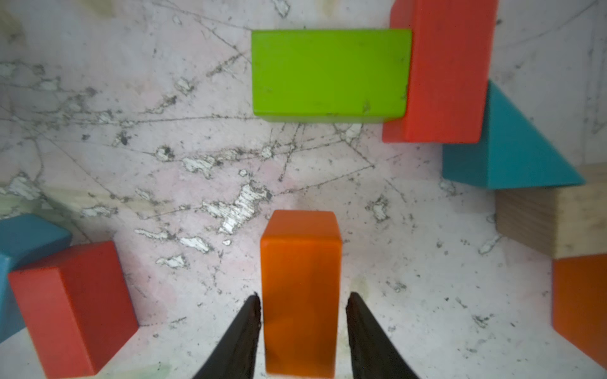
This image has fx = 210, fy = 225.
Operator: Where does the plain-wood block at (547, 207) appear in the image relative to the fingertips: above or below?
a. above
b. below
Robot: a.
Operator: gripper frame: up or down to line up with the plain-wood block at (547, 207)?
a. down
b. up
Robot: b.
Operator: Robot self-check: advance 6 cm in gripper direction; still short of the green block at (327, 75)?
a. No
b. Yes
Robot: a.
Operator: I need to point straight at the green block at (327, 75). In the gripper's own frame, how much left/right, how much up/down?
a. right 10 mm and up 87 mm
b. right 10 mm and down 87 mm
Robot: a.
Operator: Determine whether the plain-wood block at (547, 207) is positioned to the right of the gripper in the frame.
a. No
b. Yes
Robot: b.
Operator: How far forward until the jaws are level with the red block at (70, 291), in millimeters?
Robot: 10 mm
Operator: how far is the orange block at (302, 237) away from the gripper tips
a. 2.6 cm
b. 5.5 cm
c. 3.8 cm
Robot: c.
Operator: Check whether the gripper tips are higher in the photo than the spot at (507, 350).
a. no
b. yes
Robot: b.
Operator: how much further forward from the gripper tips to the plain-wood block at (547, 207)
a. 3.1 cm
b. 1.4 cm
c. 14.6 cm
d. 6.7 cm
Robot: b.
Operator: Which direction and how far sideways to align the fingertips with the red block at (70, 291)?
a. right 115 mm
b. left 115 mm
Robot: b.
